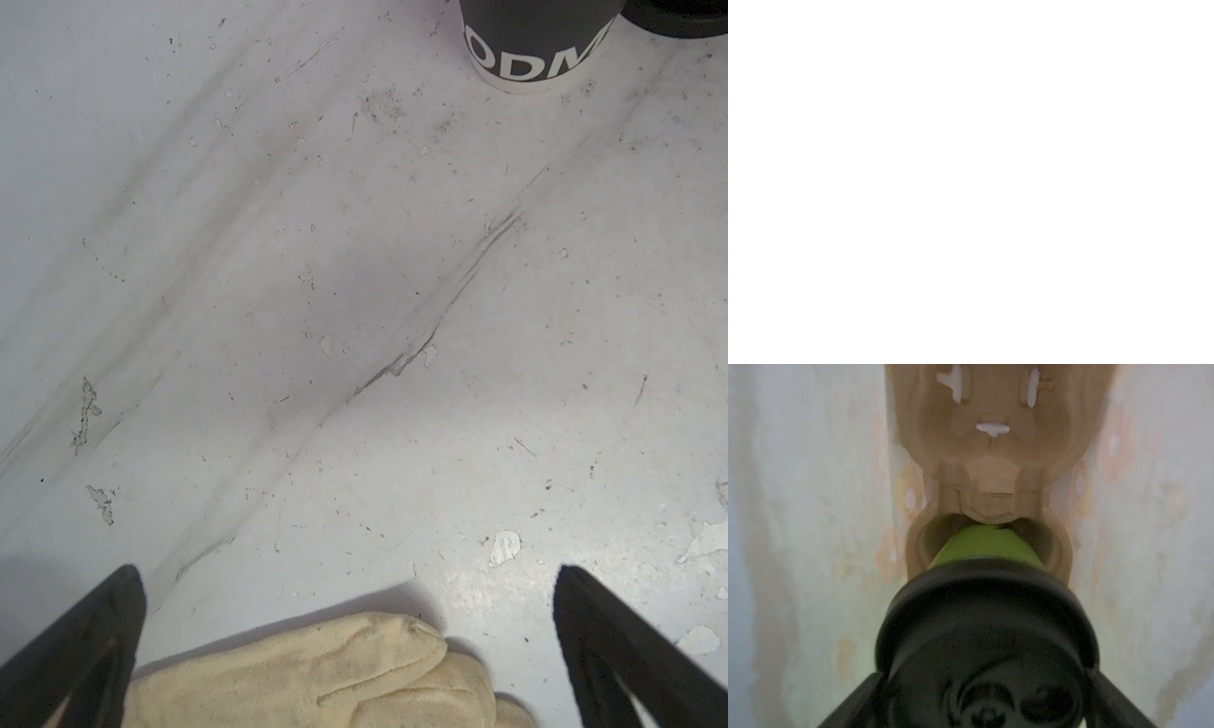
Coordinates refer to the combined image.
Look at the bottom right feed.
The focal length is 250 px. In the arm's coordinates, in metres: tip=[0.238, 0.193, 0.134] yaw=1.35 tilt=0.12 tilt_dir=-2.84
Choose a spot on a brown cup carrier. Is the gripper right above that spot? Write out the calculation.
Brown cup carrier: at (997, 422)
Going straight down, the gripper lands at: (979, 682)
Offset right in the image ~ 0.005 m
Offset up in the image ~ 0.089 m
Image right, in the arm's axes = (cos(yaw), sin(yaw)) = (cos(1.35), sin(1.35)) = (0.219, 0.976)
Image up, in the arm's axes = (-sin(yaw), cos(yaw)) = (-0.976, 0.219)
Move = offset right * image right + offset up * image up = 0.005 * (0.219, 0.976) + 0.089 * (-0.976, 0.219) = (-0.086, 0.024) m
Target = tip + move = (0.238, 0.193) + (-0.086, 0.024) = (0.152, 0.217) m
Length of the move = sqrt((-0.086)**2 + 0.024**2) = 0.089 m
Lined up (within 0.02 m)? 0.089 >= 0.02, so no
